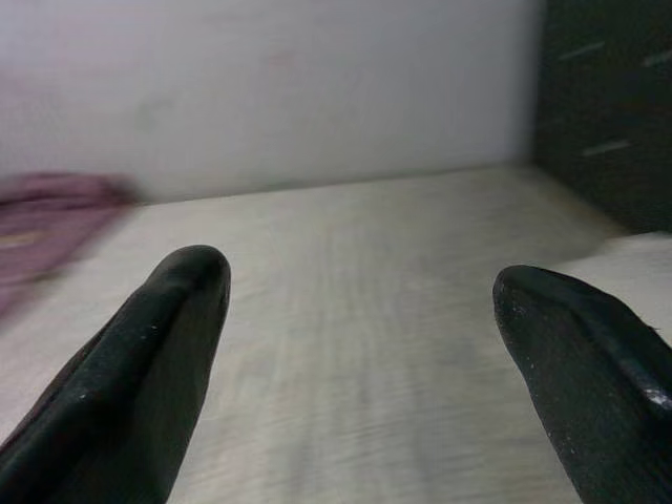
1. So how far away from us is the spot at pixel (149,343) in this picture?
From the lens, the spot at pixel (149,343) is about 6.4 centimetres away.
2. I'm checking: the spot at pixel (402,405) further than 30 centimetres from the camera?
Yep.
3. How much more depth does the spot at pixel (391,425) have than the spot at pixel (645,336)?
The spot at pixel (391,425) is more remote from the camera than the spot at pixel (645,336) by 48.9 centimetres.
4. Please report the distance between the lens and the spot at pixel (143,293).
Looking through the camera, the spot at pixel (143,293) is about 7.5 centimetres away.
5. Depth-wise, how much farther is the spot at pixel (381,446) than the spot at pixel (176,341)?
Along the depth axis, the spot at pixel (381,446) lies beyond the spot at pixel (176,341) by 46.0 centimetres.
